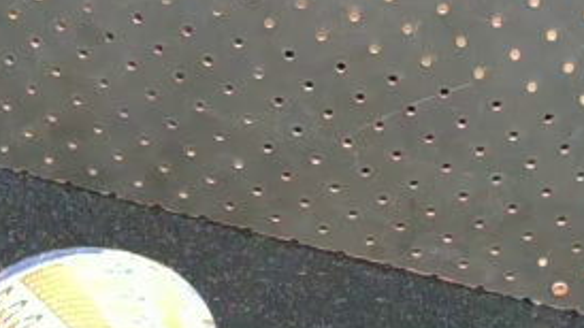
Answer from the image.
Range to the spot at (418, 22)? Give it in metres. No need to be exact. 0.32
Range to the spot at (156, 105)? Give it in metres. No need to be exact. 0.36
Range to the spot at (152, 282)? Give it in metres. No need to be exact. 0.26
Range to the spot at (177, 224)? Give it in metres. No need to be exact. 0.37
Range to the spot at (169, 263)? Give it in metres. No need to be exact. 0.35
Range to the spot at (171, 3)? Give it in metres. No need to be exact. 0.33
